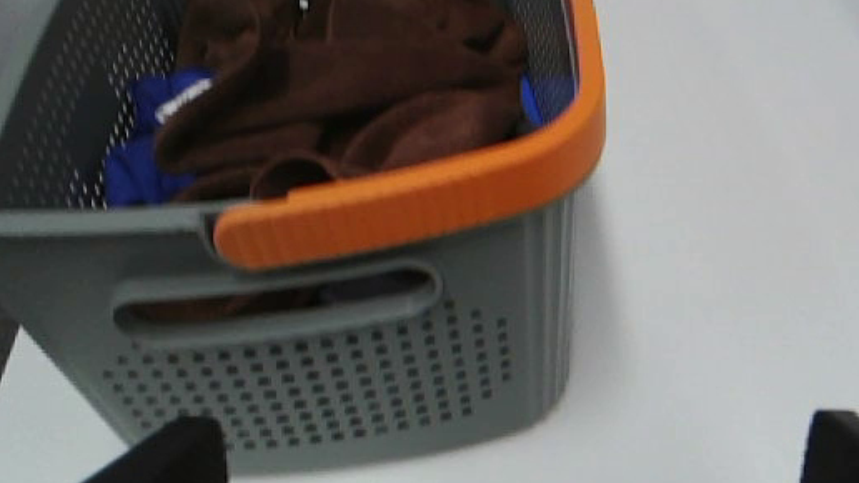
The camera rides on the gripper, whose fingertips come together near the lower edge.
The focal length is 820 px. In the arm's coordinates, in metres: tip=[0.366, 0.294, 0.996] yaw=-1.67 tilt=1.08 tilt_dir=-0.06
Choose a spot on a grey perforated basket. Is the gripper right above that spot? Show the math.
Grey perforated basket: pixel (317, 377)
Spot straight below the gripper: below the picture
Offset right in the picture ≈ -0.092 m
Offset up in the picture ≈ 0.138 m
Picture right, in the arm's axes = (cos(yaw), sin(yaw)) = (cos(-1.67), sin(-1.67)) = (-0.099, -0.995)
Picture up, in the arm's axes = (-sin(yaw), cos(yaw)) = (0.995, -0.099)
Move = offset right × picture right + offset up × picture up = -0.092 × (-0.099, -0.995) + 0.138 × (0.995, -0.099) = (0.146, 0.078) m
New position = tip + move = (0.366, 0.294) + (0.146, 0.078) = (0.512, 0.372) m
Distance to move = √(0.146² + 0.078²) = 0.166 m
Lined up (within 0.02 m)? 0.166 ≥ 0.02, so no
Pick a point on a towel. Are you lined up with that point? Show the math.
Towel: pixel (350, 85)
Spot straight below the gripper: below the picture
Offset right in the picture ≈ -0.093 m
Offset up in the picture ≈ 0.300 m
Picture right, in the arm's axes = (cos(yaw), sin(yaw)) = (cos(-1.67), sin(-1.67)) = (-0.099, -0.995)
Picture up, in the arm's axes = (-sin(yaw), cos(yaw)) = (0.995, -0.099)
Move = offset right × picture right + offset up × picture up = -0.093 × (-0.099, -0.995) + 0.300 × (0.995, -0.099) = (0.308, 0.063) m
New position = tip + move = (0.366, 0.294) + (0.308, 0.063) = (0.674, 0.357) m
Distance to move = √(0.308² + 0.063²) = 0.314 m
Lined up (within 0.02 m)? 0.314 ≥ 0.02, so no
